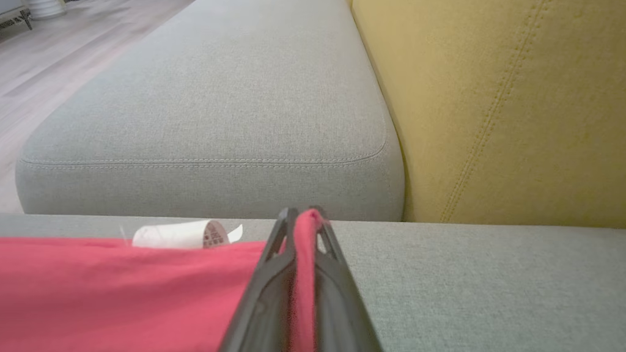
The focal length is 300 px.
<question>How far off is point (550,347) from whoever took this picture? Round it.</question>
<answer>17 cm</answer>
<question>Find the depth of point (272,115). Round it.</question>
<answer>41 cm</answer>
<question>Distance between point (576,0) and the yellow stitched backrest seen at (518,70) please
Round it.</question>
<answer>6 cm</answer>
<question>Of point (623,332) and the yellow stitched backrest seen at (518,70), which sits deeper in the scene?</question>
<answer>the yellow stitched backrest seen at (518,70)</answer>
